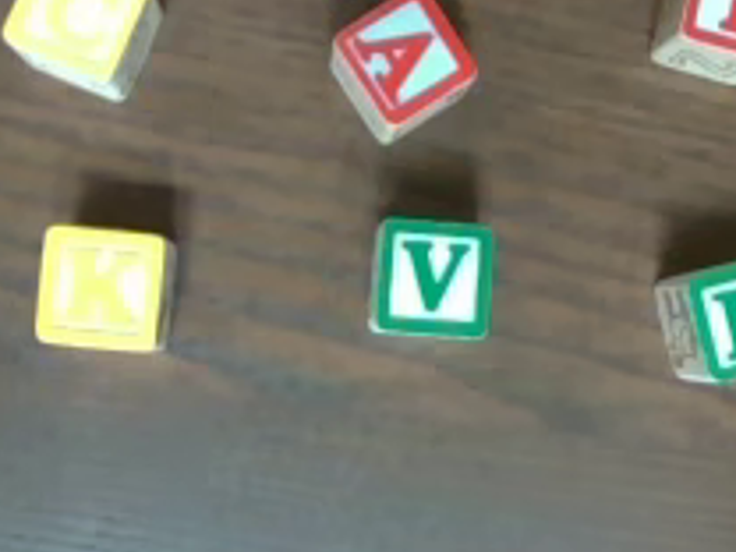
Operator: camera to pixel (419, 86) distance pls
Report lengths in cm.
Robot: 31 cm, roughly.
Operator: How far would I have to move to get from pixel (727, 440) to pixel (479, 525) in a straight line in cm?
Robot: About 8 cm, straight-line.
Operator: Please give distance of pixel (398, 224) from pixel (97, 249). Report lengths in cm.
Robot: About 8 cm apart.
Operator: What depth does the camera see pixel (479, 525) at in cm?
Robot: That's 33 cm.
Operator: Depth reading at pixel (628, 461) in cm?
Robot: It's 34 cm away.
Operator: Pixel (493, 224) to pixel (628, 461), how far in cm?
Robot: About 8 cm apart.
